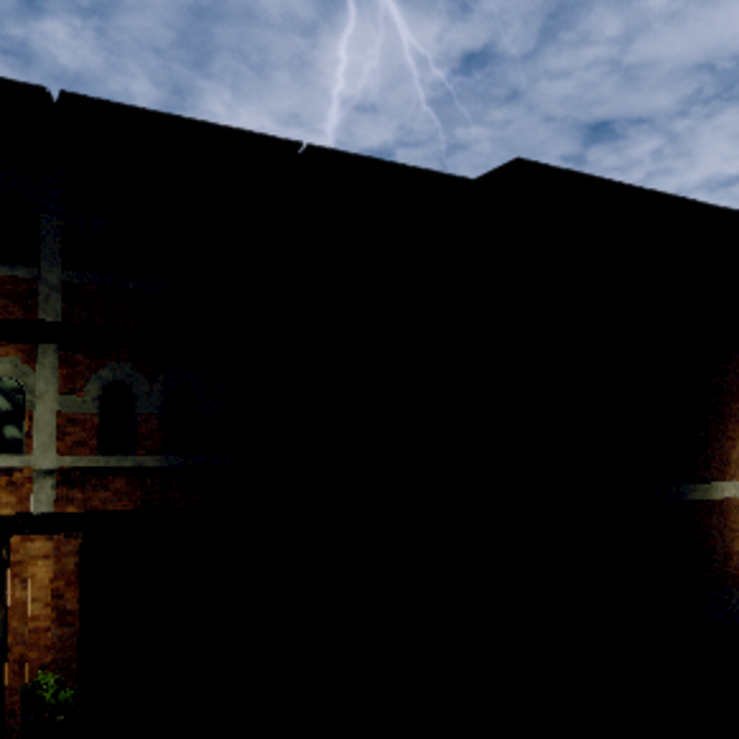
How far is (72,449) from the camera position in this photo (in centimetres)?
1296

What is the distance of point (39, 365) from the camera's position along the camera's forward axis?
12719 millimetres

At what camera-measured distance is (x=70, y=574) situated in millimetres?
12772

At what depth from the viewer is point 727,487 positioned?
63.5ft

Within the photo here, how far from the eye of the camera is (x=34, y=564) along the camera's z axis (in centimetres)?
1243

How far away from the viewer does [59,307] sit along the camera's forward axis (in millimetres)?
12915

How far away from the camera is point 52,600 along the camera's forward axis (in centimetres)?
1263

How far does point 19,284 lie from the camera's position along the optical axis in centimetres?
1285

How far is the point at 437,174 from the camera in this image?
52.0 ft
